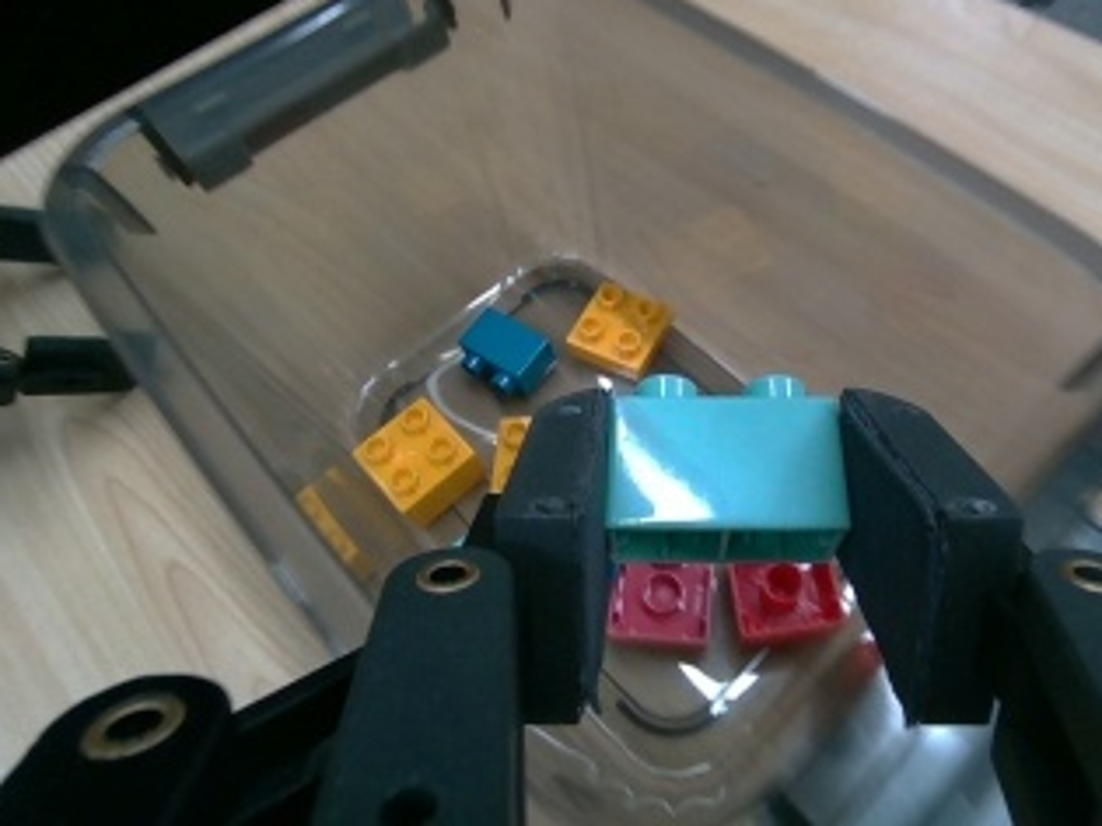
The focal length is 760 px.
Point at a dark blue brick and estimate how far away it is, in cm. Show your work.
Position in the image: (505, 348)
Endpoints: (469, 325), (542, 380)
Size in pixels = √((542 - 469)² + (380 - 325)²) = 91 px
Real size ≈ 3.6 cm
Distance = focal length × real size / size in pixels = 760 × 3.6 / 91 = 30.1 cm
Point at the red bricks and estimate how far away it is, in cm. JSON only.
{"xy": [785, 607], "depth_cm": 23.1}
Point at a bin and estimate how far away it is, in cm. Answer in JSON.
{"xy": [1075, 281], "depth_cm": 15.7}
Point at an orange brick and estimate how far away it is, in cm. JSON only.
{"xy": [418, 456], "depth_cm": 26.1}
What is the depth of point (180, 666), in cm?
25.4
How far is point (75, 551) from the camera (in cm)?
27.7
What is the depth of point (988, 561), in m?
0.07
